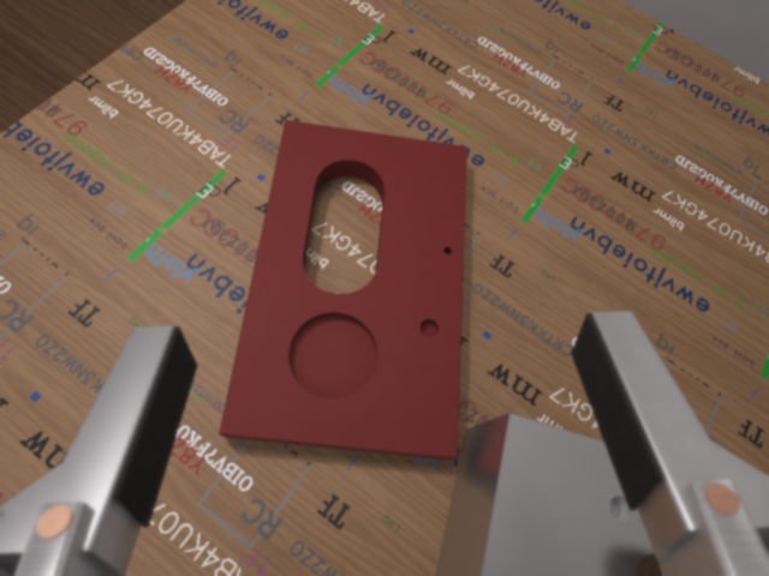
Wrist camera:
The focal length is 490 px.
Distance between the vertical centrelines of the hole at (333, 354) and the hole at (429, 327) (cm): 5
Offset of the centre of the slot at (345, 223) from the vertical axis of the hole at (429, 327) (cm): 8
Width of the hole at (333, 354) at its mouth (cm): 5
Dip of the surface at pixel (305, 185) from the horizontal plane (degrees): 0
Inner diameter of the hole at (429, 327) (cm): 1
